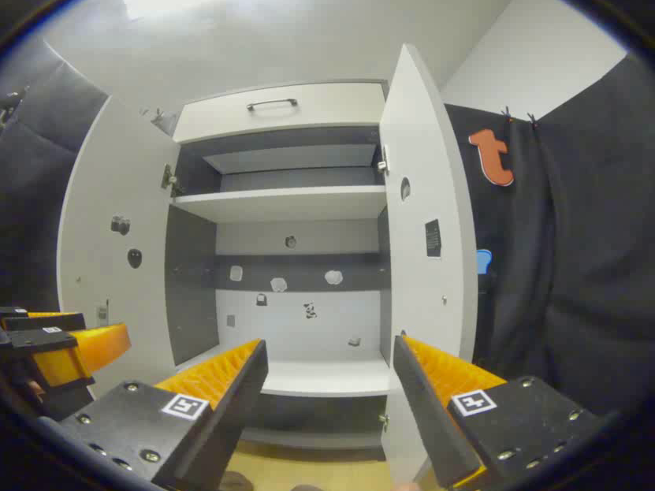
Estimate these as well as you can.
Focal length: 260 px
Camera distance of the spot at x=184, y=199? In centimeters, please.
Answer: 48.3 cm
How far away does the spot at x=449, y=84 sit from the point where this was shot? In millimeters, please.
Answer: 1976 mm
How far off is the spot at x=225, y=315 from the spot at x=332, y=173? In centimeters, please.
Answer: 58.9 cm
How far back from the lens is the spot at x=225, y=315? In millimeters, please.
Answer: 702 mm
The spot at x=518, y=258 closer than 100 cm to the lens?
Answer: yes
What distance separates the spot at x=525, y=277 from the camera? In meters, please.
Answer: 0.675 m
